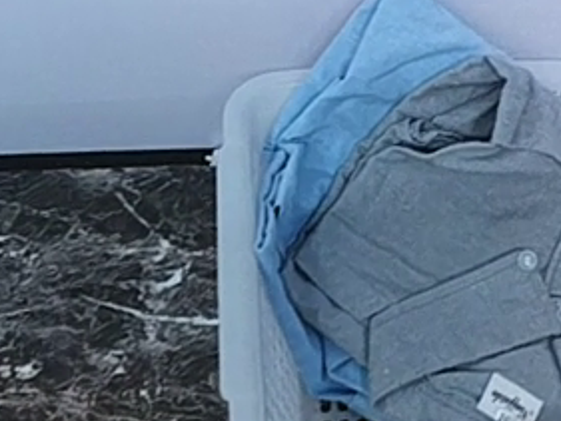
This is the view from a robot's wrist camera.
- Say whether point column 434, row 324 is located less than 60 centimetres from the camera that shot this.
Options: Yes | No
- Yes
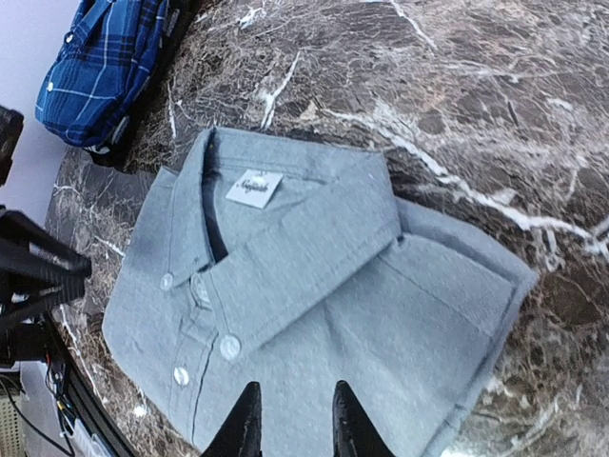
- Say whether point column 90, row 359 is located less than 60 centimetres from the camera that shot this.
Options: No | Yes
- Yes
